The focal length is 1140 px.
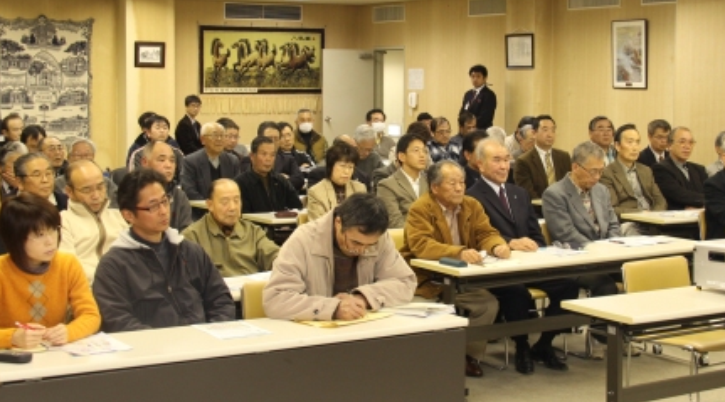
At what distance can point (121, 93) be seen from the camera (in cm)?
1650

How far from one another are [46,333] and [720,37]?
9157 millimetres

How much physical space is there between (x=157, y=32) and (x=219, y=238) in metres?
10.9

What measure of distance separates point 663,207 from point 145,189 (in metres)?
5.54

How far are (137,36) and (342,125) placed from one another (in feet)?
12.0

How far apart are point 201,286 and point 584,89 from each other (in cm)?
1025

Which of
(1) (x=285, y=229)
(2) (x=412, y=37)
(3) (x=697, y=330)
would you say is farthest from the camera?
(2) (x=412, y=37)

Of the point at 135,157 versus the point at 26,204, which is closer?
the point at 26,204

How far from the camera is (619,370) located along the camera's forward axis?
4.91 m

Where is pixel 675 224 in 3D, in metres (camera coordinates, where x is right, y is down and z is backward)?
(2.41, 0.18, -8.66)

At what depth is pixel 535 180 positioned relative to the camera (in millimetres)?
10078

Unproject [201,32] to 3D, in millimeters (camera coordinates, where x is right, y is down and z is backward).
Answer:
(-2458, -2564, -17570)

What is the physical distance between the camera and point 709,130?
38.9ft

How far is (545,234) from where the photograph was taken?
7596 mm

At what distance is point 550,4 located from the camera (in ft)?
48.7

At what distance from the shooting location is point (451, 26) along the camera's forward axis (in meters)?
16.3

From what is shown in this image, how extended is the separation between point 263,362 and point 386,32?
14064 millimetres

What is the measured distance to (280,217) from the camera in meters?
8.38

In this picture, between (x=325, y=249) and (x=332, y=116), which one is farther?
(x=332, y=116)

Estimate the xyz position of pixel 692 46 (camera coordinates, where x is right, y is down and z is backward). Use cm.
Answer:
(350, -165, -1200)

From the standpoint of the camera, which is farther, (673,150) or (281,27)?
(281,27)

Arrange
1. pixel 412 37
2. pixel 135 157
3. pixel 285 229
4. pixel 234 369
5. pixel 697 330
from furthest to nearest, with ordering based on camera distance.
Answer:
pixel 412 37 → pixel 135 157 → pixel 285 229 → pixel 697 330 → pixel 234 369

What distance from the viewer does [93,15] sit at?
54.1ft
